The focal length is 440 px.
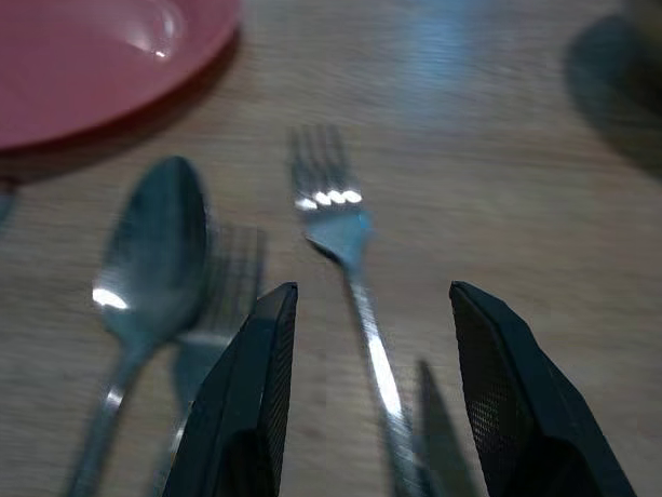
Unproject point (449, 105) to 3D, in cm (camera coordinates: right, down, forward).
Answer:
(5.2, -6.2, 19.0)

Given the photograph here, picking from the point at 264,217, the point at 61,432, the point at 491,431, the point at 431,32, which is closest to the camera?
the point at 491,431

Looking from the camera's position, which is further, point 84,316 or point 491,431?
point 84,316

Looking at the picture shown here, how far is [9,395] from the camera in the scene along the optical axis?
12.2cm

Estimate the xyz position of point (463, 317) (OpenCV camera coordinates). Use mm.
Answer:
(30, 15, 99)

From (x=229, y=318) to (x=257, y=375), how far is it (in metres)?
0.064

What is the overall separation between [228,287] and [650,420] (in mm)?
126

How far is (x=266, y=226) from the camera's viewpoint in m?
0.155

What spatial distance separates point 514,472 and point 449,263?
8.4cm

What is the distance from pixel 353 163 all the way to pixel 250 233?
1.97 inches

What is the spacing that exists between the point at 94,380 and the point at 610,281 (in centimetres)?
16.1

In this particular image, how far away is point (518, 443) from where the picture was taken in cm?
7.0

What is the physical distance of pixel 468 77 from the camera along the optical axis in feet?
0.653

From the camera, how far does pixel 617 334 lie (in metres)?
0.133

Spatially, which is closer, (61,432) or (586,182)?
(61,432)

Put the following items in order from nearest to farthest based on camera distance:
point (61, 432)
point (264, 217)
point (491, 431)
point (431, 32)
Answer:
point (491, 431) < point (61, 432) < point (264, 217) < point (431, 32)

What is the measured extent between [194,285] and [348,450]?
0.065m

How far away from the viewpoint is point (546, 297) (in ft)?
0.459

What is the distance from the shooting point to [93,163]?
0.171m

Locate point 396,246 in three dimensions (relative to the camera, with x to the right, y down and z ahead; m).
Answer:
(0.023, 0.000, 0.151)

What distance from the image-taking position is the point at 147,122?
0.607ft

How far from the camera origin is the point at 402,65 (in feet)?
0.671
